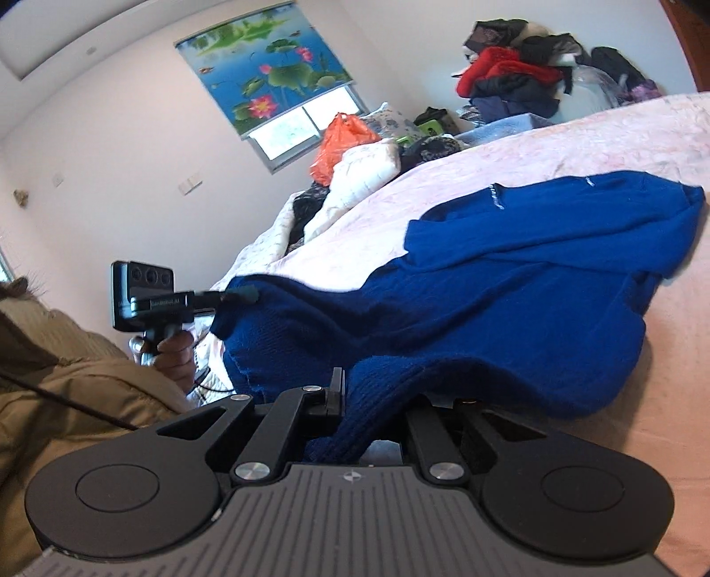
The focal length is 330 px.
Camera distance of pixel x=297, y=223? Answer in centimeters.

about 144.8 centimeters

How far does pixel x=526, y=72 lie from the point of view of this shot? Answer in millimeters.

about 1373 millimeters

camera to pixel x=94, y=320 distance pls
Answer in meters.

about 1.876 meters

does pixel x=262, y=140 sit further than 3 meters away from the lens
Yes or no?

no

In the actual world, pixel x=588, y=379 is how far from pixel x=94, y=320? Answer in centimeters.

about 265.1 centimeters

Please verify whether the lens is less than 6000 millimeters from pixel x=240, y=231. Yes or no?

yes

